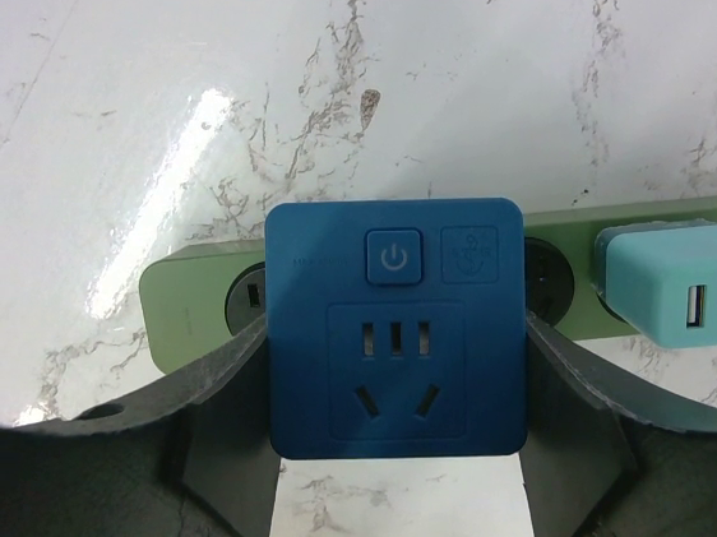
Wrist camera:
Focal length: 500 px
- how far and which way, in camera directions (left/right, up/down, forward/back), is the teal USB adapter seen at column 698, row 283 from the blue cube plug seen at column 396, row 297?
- Right: 8.0 cm / up: 0.2 cm / forward: 1.6 cm
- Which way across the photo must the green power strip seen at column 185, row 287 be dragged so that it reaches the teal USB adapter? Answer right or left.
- Right
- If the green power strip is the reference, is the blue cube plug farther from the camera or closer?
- Closer
